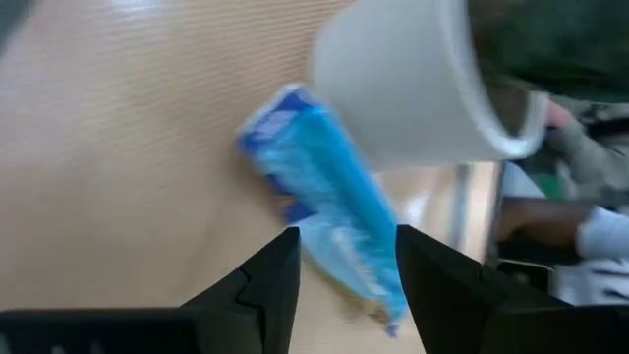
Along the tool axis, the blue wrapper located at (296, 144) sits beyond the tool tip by 2 cm.
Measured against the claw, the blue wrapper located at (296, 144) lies left.
